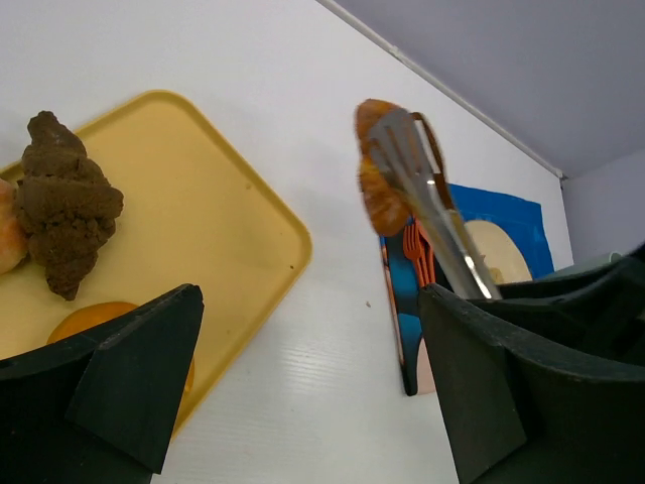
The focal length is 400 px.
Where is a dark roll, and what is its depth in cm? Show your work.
Position in the image: (66, 202)
Edges: (24, 230), (101, 170)
Size in pixels = √((101 − 24)² + (230 − 170)²) = 98 px
Real size ≈ 6.0 cm
Depth = focal length × real size ÷ size in pixels = 400 × 6.0 ÷ 98 = 24.5 cm
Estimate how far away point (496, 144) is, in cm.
74.4
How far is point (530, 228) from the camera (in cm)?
71.0
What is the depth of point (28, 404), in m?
0.064
